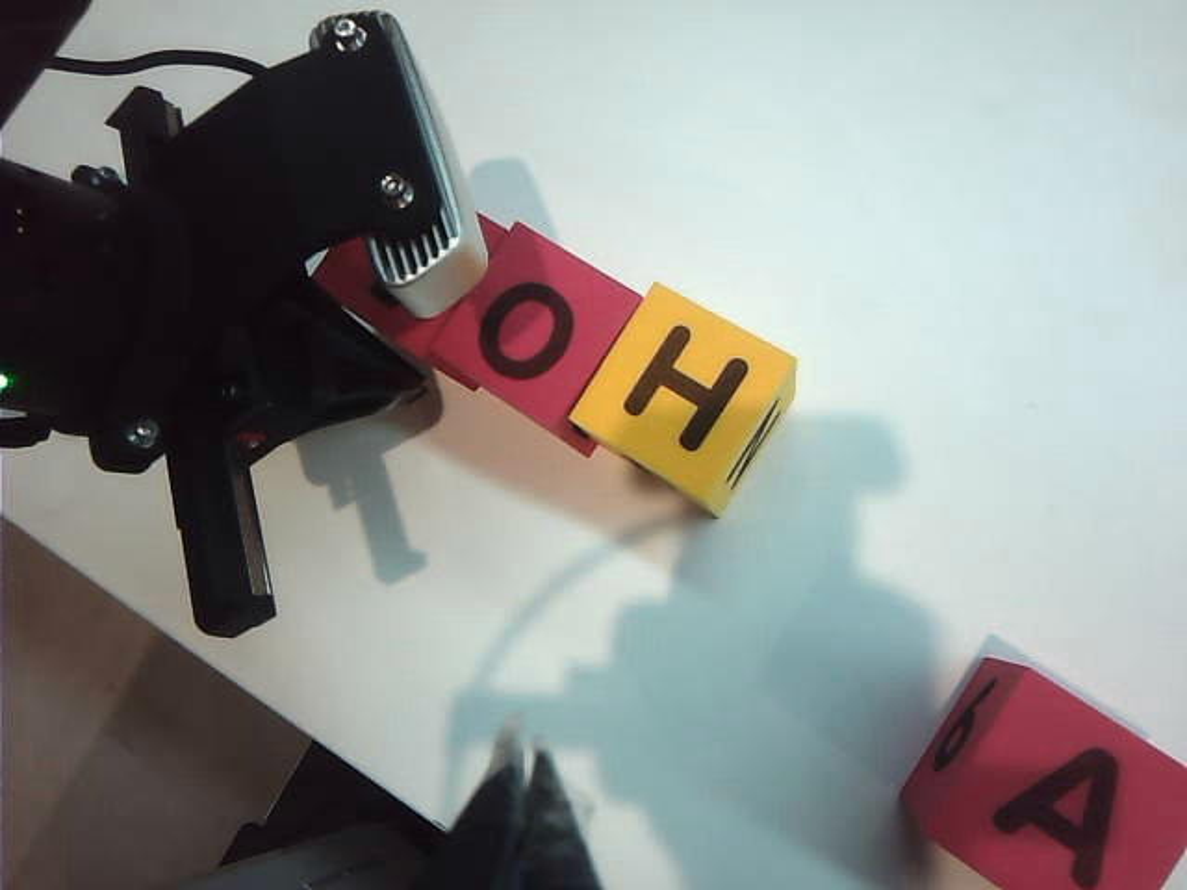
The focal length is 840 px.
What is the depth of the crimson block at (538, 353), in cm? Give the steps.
Real size ≈ 4.9 cm
Endpoints: (508, 403), (592, 267)
Size in pixels = sqrt((592 - 508)^2 + (403 - 267)^2) = 160 px
Distance = focal length * real size / size in pixels = 840 * 4.9 / 160 = 25.7 cm
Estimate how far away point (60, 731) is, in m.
1.154
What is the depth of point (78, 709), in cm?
115.4
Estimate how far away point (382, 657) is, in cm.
30.5
